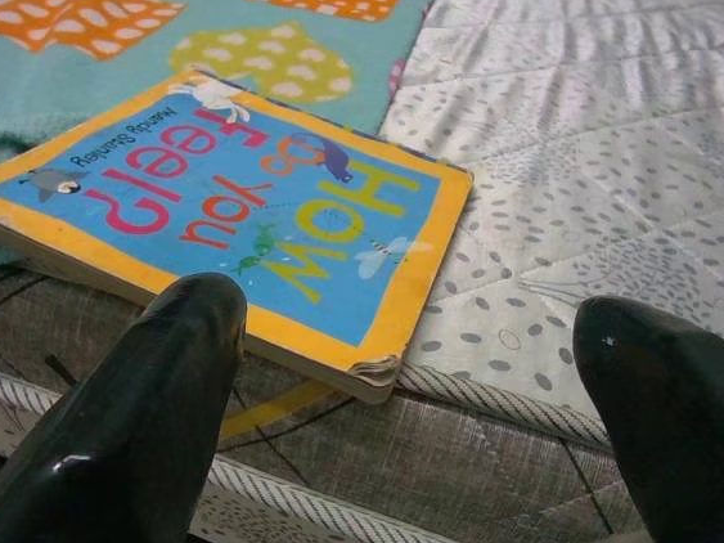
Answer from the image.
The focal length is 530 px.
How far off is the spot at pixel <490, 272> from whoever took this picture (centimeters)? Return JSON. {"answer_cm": 25.2}
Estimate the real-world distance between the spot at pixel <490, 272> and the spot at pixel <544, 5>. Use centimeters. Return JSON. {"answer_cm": 43.5}
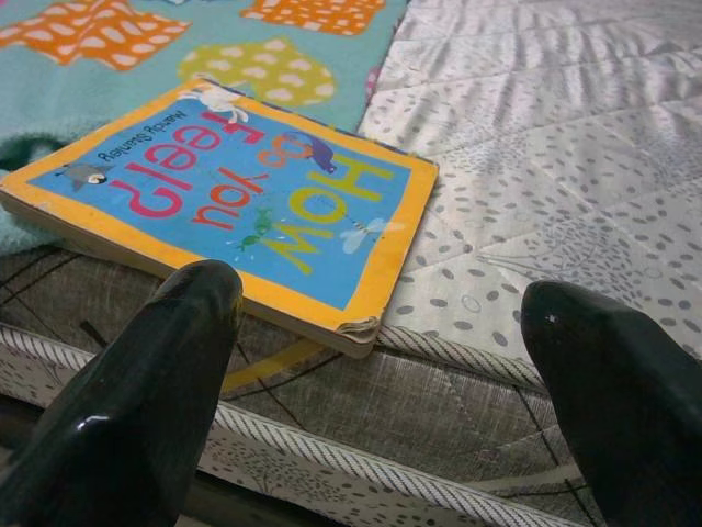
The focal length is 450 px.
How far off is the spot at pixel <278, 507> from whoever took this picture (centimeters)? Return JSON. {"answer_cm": 34.5}
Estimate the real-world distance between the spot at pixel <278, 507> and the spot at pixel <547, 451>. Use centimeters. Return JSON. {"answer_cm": 23.3}
